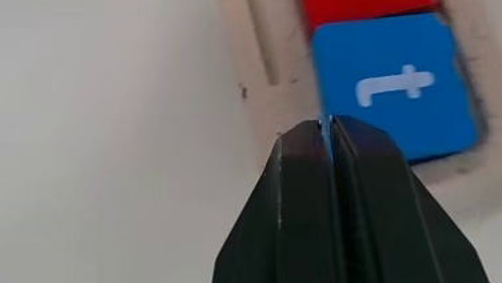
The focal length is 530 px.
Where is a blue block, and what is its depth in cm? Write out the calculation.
Location: (390, 75)
Endpoints: (322, 101), (463, 76)
Size in the image = √((463 - 322)² + (101 - 76)²) = 143 px
Real size ≈ 3.3 cm
Distance = focal length × real size / size in the image = 530 × 3.3 / 143 = 12.2 cm
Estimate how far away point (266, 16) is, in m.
0.132
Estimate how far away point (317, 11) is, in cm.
12.6
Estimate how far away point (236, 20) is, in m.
0.132
